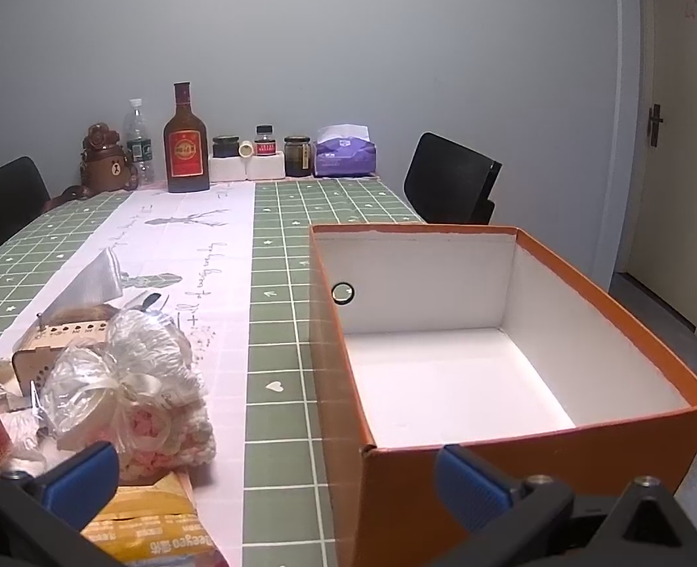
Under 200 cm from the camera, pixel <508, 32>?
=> Yep
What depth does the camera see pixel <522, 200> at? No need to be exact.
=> About 141 cm
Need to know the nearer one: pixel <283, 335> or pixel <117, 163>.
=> Pixel <283, 335>
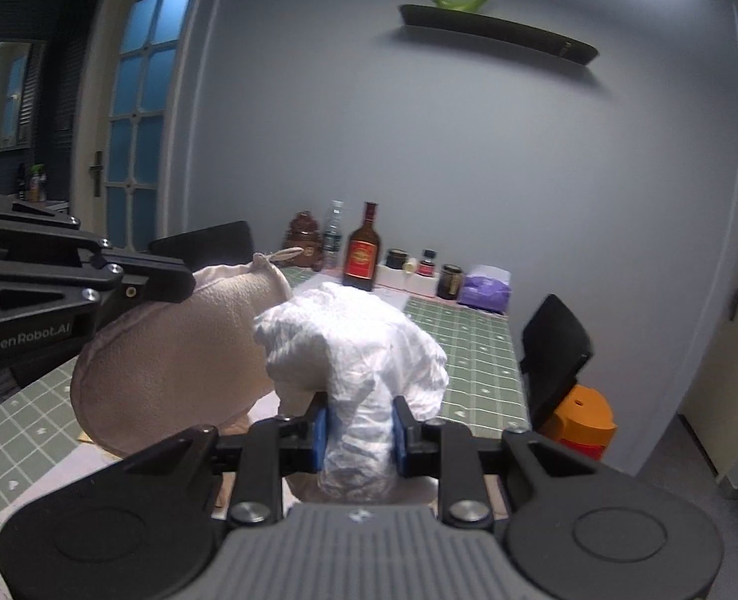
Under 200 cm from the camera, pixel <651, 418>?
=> Yep
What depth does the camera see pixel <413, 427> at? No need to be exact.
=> About 10 cm
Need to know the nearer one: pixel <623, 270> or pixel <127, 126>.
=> Pixel <623, 270>
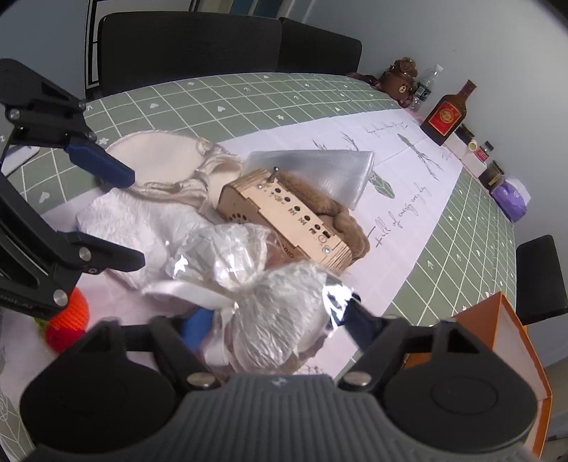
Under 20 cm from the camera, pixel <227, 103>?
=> Nope
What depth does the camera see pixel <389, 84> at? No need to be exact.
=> About 79 cm
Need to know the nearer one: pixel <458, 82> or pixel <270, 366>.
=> Pixel <270, 366>
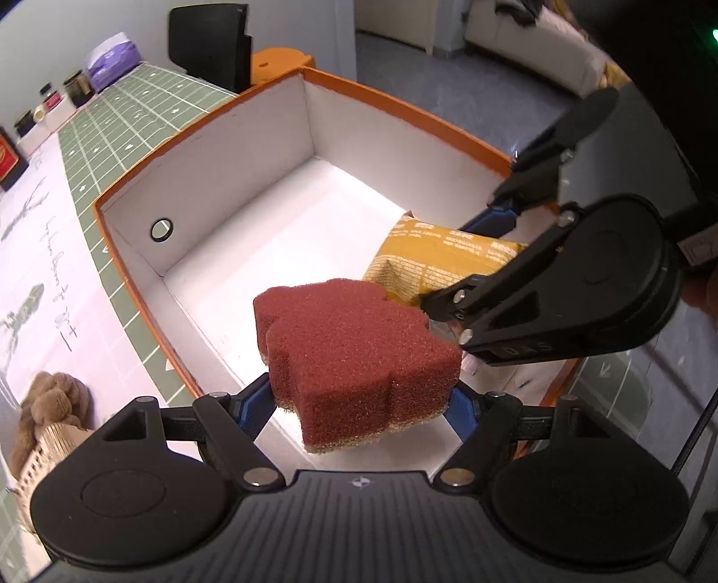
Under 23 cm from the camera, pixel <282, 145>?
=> Nope
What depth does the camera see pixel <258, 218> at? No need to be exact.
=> About 31 cm
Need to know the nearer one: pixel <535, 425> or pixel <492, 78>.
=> Pixel <535, 425>
